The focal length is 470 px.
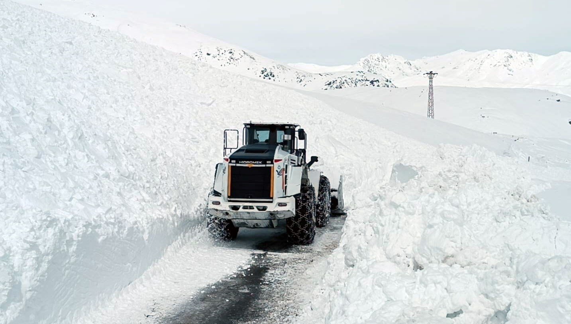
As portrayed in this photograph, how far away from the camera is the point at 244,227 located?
10.7 meters

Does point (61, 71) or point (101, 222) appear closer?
point (101, 222)

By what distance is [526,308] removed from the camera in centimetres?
411

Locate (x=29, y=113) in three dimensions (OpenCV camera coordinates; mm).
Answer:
(-5325, -1016, 9742)

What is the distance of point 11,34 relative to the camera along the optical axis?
50.0ft

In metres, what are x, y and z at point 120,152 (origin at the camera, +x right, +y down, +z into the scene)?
(-3.96, -0.24, 11.27)

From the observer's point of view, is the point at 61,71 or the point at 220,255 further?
the point at 61,71

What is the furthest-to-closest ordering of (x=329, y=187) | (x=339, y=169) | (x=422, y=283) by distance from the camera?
(x=339, y=169), (x=329, y=187), (x=422, y=283)

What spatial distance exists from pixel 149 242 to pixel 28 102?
4.41 m

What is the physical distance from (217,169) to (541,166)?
23208mm

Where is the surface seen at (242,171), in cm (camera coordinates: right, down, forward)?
(-93, 20, 1012)

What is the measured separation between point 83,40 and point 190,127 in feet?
23.4

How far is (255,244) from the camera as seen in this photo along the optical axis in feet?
35.7

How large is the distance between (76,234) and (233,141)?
11.0 metres

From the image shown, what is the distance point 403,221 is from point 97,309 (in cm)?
458

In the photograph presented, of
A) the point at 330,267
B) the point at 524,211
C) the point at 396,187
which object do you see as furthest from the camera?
the point at 396,187

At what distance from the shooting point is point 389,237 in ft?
21.9

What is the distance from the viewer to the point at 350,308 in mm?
5551

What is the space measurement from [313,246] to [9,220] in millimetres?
6348

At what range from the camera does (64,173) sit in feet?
27.8

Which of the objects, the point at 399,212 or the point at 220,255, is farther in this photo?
the point at 220,255

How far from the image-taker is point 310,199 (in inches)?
416

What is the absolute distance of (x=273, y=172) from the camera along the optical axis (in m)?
10.1
